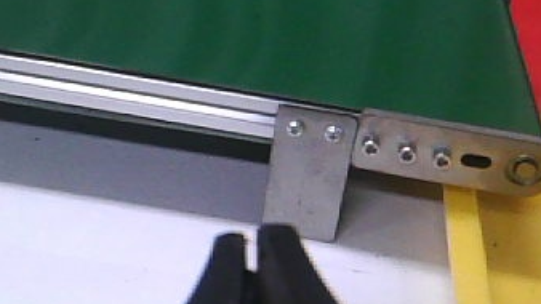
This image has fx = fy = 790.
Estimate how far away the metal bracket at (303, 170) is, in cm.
33.3
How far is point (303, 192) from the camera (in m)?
0.34
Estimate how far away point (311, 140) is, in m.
0.33
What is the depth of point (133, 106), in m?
0.33
